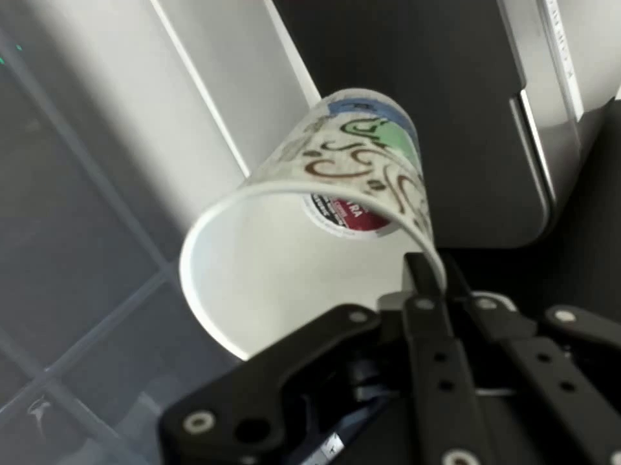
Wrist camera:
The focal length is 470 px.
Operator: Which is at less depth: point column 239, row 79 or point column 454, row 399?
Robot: point column 454, row 399
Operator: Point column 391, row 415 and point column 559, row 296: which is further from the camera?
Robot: point column 559, row 296
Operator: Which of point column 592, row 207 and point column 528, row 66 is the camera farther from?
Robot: point column 592, row 207
